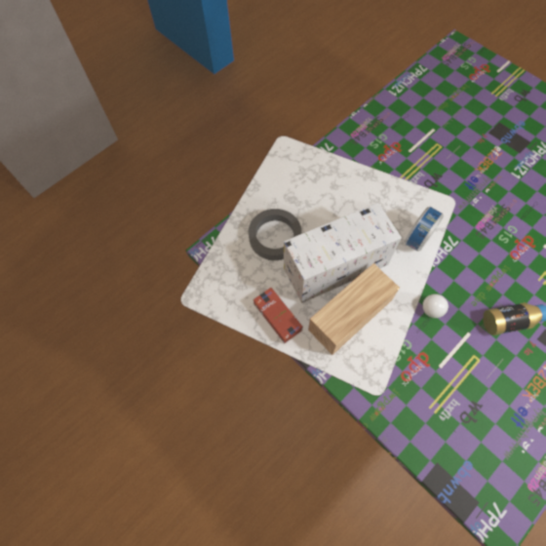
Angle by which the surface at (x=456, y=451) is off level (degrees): 0
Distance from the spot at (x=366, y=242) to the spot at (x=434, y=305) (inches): 6.8
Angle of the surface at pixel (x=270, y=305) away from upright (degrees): 90
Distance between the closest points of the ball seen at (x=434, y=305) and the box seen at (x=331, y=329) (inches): 2.1
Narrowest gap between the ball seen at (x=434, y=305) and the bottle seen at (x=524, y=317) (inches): 2.6
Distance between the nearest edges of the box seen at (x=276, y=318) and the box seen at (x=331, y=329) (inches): 0.4
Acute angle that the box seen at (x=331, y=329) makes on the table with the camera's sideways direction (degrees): 41
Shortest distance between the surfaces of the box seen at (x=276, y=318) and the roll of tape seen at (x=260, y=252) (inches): 2.6
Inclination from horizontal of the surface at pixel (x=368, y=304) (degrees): 0
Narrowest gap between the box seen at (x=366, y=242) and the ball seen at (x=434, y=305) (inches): 3.8
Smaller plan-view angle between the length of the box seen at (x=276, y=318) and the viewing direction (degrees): 34
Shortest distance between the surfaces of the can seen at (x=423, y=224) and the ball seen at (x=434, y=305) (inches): 3.5
